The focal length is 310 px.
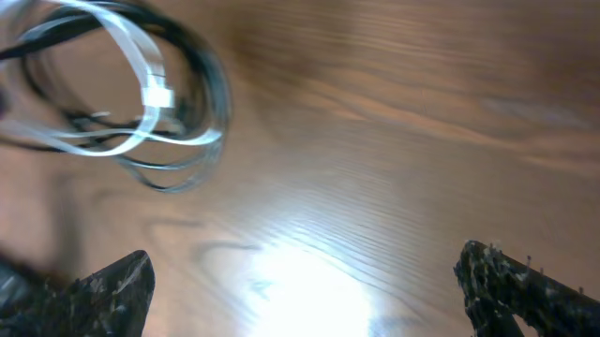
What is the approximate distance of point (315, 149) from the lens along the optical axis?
34.9 cm

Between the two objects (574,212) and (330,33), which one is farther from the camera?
(330,33)

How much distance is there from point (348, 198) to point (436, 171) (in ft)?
0.308

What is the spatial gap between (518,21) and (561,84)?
0.231 feet

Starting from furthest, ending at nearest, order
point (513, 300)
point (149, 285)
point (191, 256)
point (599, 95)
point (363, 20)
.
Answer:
point (191, 256), point (363, 20), point (599, 95), point (149, 285), point (513, 300)

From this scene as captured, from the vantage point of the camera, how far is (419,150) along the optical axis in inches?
12.22

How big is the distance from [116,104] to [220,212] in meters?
0.244

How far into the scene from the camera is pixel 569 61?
26.8 centimetres

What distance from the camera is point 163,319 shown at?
421mm

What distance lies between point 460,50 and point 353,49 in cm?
10.7

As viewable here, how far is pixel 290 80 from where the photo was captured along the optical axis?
362 mm

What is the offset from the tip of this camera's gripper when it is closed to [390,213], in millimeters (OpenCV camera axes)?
(98, 14, 224)

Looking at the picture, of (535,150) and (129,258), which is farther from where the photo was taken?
(535,150)

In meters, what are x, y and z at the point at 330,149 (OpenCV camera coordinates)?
(0.038, -0.020, 0.343)

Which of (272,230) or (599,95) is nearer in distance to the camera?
(599,95)

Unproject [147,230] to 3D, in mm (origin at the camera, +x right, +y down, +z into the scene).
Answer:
(-214, 91, 434)

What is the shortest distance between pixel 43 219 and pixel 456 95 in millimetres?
651

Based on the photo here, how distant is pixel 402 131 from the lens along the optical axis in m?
0.316

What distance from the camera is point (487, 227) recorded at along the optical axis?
0.944 feet

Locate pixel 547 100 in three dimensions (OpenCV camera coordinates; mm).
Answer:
(227, -60, 274)

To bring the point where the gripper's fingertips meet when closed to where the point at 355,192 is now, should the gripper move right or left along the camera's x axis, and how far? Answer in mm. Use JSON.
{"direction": "right", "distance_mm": 64}

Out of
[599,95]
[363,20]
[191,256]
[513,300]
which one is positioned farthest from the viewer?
[191,256]

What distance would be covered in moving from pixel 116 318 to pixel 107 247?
0.457 m

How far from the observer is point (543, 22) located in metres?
0.276

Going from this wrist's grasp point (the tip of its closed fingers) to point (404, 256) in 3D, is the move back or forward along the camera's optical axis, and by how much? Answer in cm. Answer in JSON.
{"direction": "forward", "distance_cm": 21.8}

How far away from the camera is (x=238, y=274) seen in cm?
38.1

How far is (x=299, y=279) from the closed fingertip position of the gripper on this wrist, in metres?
0.275
